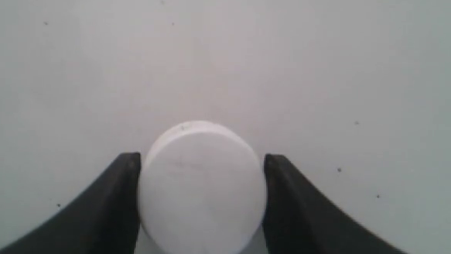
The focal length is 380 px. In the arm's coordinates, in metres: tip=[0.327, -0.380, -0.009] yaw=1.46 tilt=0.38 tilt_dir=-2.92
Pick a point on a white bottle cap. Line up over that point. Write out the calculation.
White bottle cap: at (202, 200)
Spot straight below the gripper: (213, 168)
Offset right in the picture ≈ 0.001 m
Offset up in the picture ≈ 0.002 m
Picture right, in the arm's axes = (cos(yaw), sin(yaw)) = (cos(1.46), sin(1.46)) = (0.111, 0.994)
Picture up, in the arm's axes = (-sin(yaw), cos(yaw)) = (-0.994, 0.111)
Move = offset right × picture right + offset up × picture up = 0.001 × (0.111, 0.994) + 0.002 × (-0.994, 0.111) = (-0.002, 0.001) m
Goal = tip + move = (0.327, -0.380) + (-0.002, 0.001) = (0.325, -0.379) m
Distance to move = √((-0.002)² + 0.001²) = 0.002 m
Lined up before moving (within 0.02 m)? 0.002 < 0.02, so yes
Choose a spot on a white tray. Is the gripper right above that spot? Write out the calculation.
White tray: at (203, 29)
Spot straight below the gripper: (213, 168)
Offset right in the picture ≈ -0.005 m
Offset up in the picture ≈ 0.052 m
Picture right, in the arm's axes = (cos(yaw), sin(yaw)) = (cos(1.46), sin(1.46)) = (0.111, 0.994)
Picture up, in the arm's axes = (-sin(yaw), cos(yaw)) = (-0.994, 0.111)
Move = offset right × picture right + offset up × picture up = -0.005 × (0.111, 0.994) + 0.052 × (-0.994, 0.111) = (-0.052, 0.001) m
Goal = tip + move = (0.327, -0.380) + (-0.052, 0.001) = (0.275, -0.379) m
Distance to move = √((-0.052)² + 0.001²) = 0.052 m
Lined up (within 0.02 m)? 0.052 ≥ 0.02, so no
